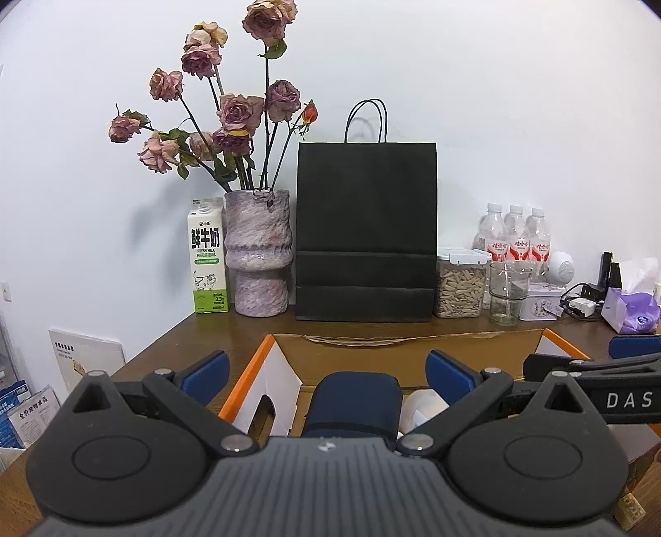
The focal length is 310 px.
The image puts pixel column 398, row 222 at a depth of 527 millimetres.
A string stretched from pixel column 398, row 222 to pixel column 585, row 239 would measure 553 millimetres.
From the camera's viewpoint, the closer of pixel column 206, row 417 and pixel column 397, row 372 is pixel column 206, row 417.
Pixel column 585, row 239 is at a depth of 595 millimetres.
